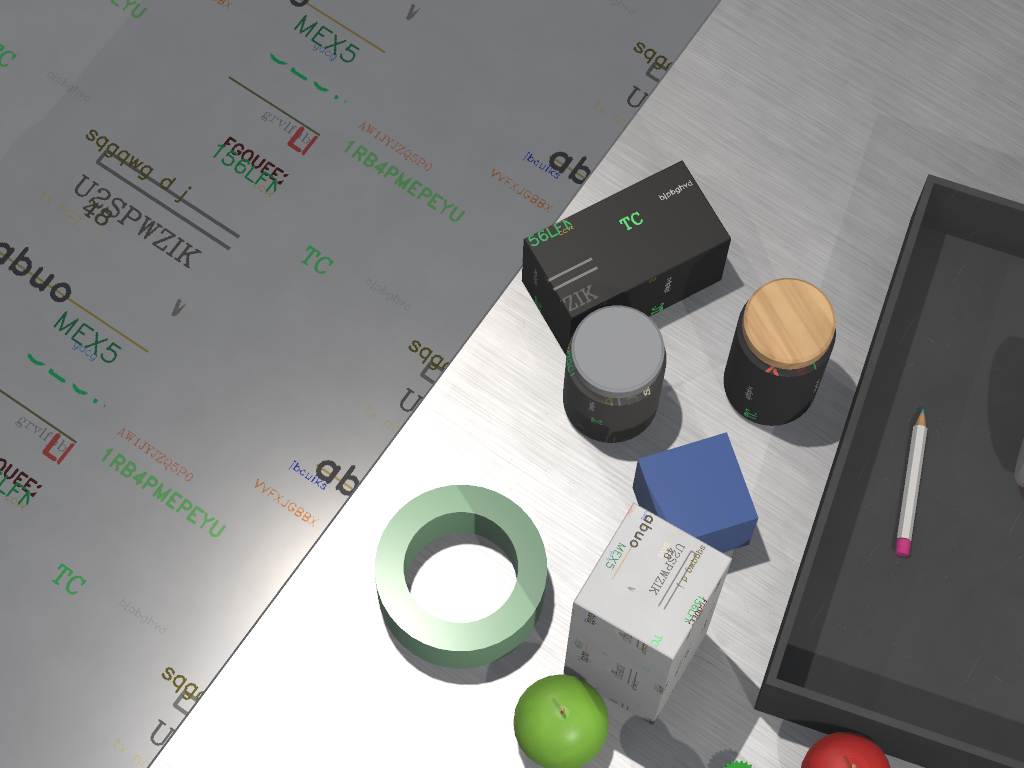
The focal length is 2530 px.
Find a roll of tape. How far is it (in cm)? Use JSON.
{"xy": [443, 520], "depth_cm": 170.1}
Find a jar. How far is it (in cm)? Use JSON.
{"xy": [779, 351], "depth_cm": 164.9}
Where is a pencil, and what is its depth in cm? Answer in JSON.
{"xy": [911, 487], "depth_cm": 173.7}
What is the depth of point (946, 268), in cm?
180.3
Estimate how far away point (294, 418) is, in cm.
245.1
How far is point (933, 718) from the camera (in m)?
1.692
